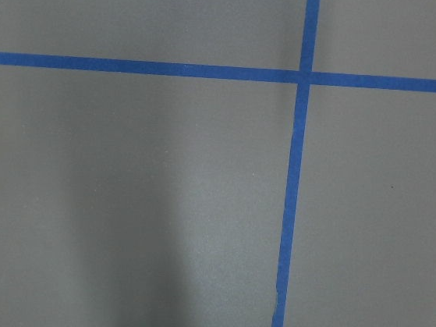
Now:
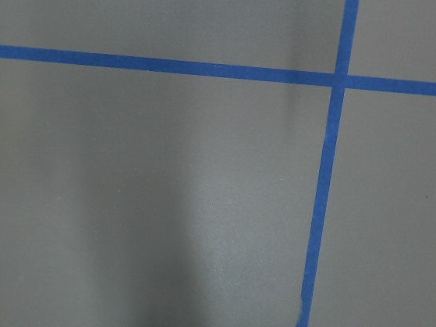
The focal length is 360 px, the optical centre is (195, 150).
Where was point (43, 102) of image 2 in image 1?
[18, 105]
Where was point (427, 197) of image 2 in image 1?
[393, 187]
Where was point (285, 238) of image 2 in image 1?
[259, 231]
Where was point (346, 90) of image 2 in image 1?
[311, 86]
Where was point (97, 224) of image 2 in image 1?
[75, 223]
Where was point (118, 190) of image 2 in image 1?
[95, 190]
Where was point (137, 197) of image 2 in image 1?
[114, 196]
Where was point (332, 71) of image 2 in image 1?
[297, 68]
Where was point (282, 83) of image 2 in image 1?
[250, 81]
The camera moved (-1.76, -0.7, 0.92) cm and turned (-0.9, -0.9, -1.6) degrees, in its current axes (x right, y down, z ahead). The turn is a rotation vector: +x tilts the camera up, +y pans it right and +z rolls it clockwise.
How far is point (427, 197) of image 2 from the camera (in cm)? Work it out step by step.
In image 1: (393, 187)
Lens distortion: small
Without the rotation = (393, 187) rotated by (0.9, 0.9, 1.6) degrees = (399, 187)
Disparity in x = 399 − 427 = -28 px
Pixels from centre = 399 − 195 = 204 px
Depth = (focal length × move right − pixels from centre × move ahead) / disparity = (360 × (-1.76) − 204 × 0.92) / (-28) = (-633.6 − 187.68) / (-28) = -821.28 / (-28) = 29.3 cm
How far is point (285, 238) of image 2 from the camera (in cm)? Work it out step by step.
In image 1: (259, 231)
Lens distortion: small
Without the rotation = (259, 231) rotated by (0.9, 0.9, 1.6) degrees = (262, 227)
Disparity in x = 262 − 285 = -23 px
Pixels from centre = 262 − 195 = 67 px
Depth = (focal length × move right − pixels from centre × move ahead) / disparity = (360 × (-1.76) − 67 × 0.92) / (-23) = (-633.6 − 61.64) / (-23) = -695.24 / (-23) = 30.2 cm
